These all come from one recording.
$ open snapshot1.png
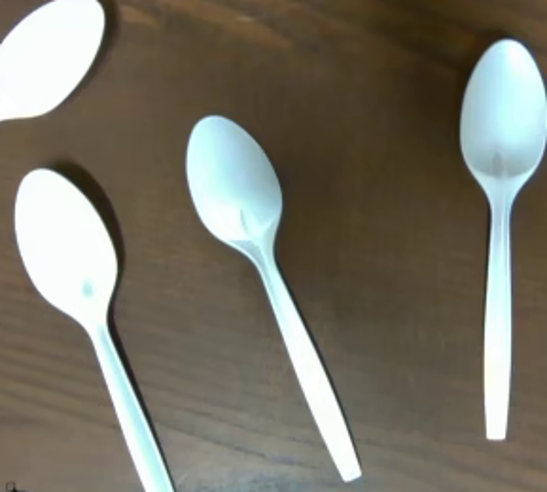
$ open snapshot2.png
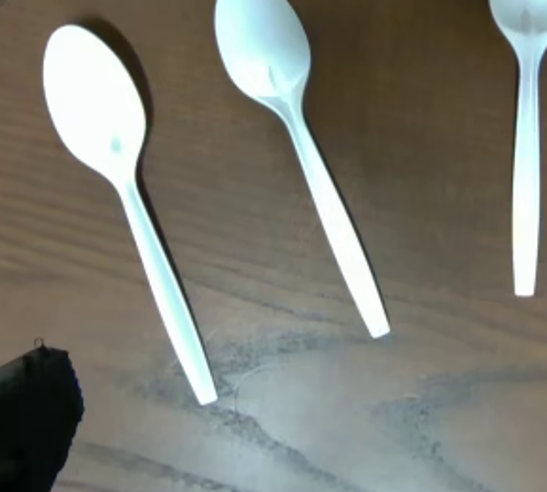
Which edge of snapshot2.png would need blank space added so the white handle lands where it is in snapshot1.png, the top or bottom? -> top
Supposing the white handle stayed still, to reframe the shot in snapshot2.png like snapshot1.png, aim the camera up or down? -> up
